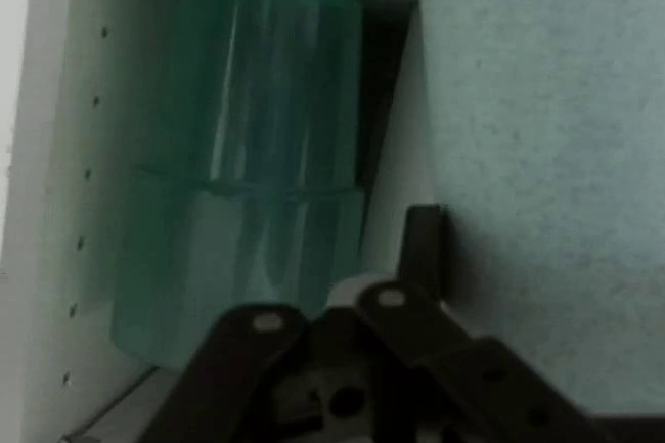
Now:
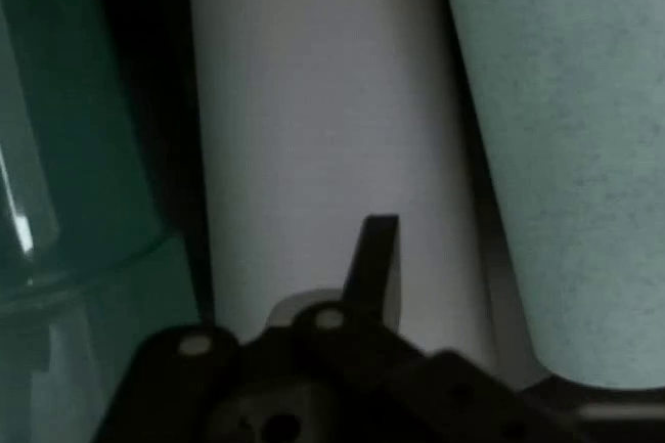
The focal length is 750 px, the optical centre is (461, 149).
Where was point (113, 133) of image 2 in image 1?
[343, 114]
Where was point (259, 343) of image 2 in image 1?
on the gripper
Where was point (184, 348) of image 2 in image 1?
on the gripper
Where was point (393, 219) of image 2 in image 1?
on the gripper
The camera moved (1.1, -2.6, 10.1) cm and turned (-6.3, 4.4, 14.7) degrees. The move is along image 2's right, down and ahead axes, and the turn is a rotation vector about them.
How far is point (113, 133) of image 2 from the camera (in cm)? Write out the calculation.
Same point in image 1: (343, 114)
Lens distortion: small
With the camera's turn undone = (343, 114) rotated by (6.3, -4.4, -14.7) degrees = (266, 70)
Disparity in x = 266 - 113 = 153 px
Pixels from centre = 266 - 461 = -195 px
Depth = (focal length * move right - pixels from centre * move ahead) / disparity = (750 * 1.1 - (-195) * 10.1) / 153 = (825 - (-1969.5)) / 153 = 2794.5 / 153 = 18.3 cm
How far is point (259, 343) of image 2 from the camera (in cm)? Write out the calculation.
Same point in image 1: it moves with the camera, so can't triangulate
Estimated depth ~ 11.7 cm
